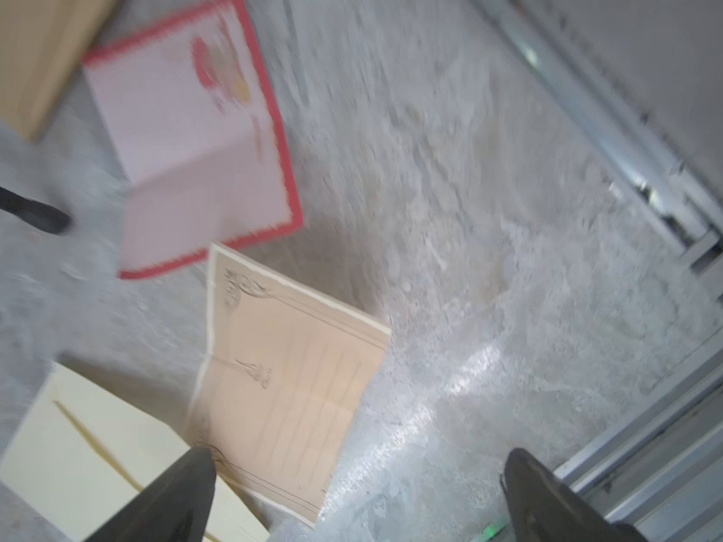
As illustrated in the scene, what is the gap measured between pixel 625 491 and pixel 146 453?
0.36 m

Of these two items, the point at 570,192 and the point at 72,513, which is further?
the point at 72,513

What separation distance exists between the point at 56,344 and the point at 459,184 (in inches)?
13.48

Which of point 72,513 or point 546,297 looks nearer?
point 546,297

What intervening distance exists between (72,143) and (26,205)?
0.181 ft

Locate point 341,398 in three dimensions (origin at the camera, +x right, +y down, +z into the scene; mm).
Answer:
(-16, 92, 229)

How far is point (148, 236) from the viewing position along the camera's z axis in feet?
0.77

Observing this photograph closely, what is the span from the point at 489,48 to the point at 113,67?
27.5 cm

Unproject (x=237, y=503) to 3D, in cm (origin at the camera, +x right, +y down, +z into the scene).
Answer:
(-10.1, 17.7, 23.6)

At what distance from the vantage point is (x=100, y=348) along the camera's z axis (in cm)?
24.0

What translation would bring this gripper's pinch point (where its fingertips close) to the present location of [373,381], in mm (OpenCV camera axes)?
(10, 24, 136)

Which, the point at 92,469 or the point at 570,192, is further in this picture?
the point at 92,469

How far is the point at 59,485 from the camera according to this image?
246mm

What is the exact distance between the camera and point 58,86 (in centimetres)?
22.9

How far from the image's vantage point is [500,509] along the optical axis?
226 millimetres

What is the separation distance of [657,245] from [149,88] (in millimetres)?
381

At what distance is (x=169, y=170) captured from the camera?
232 millimetres

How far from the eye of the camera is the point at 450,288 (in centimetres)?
22.3

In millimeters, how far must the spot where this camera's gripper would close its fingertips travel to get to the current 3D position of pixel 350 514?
187

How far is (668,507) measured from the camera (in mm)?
198

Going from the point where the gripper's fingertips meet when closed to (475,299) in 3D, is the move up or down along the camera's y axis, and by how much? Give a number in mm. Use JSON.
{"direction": "up", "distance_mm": 36}

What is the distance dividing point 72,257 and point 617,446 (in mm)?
435

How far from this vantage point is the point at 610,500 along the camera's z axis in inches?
8.29

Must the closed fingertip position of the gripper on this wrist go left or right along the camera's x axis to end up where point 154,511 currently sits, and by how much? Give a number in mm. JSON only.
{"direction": "left", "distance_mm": 44}

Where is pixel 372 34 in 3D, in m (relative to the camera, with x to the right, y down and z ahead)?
(0.007, -0.154, 0.222)
